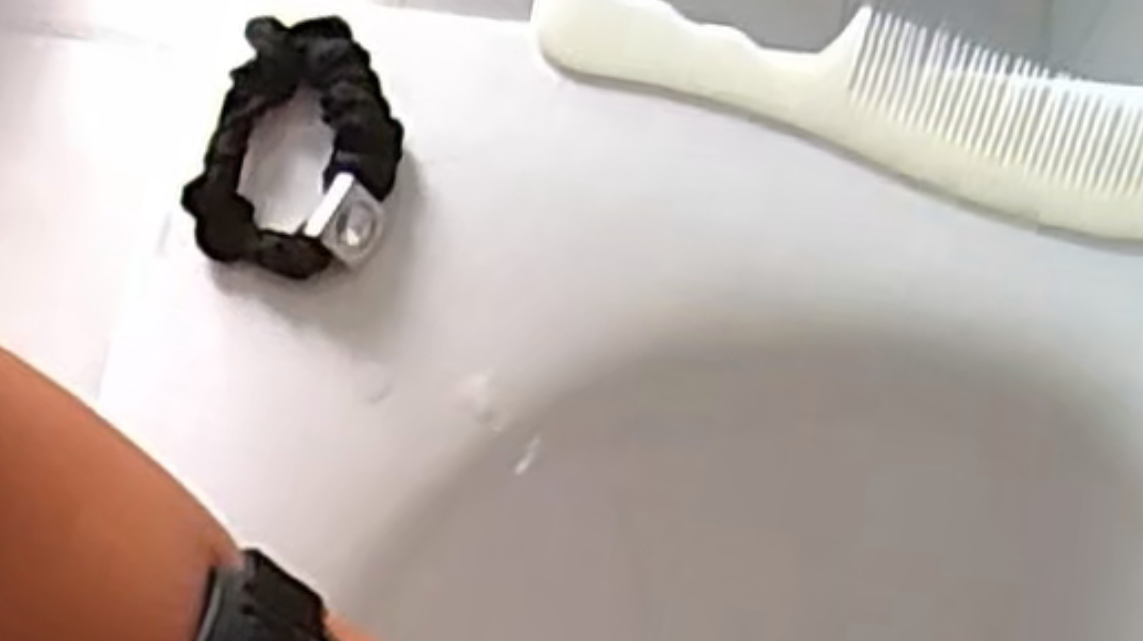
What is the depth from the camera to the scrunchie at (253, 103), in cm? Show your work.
Opposite edges: (292, 22), (292, 284)
True size across the line of sight: about 8.1 cm
Apparent size = 284 - 22 = 262 px
Focal length: about 1540 px
Distance = focal length * true size / apparent size = 1540 * 8.1 / 262 = 47.6 cm
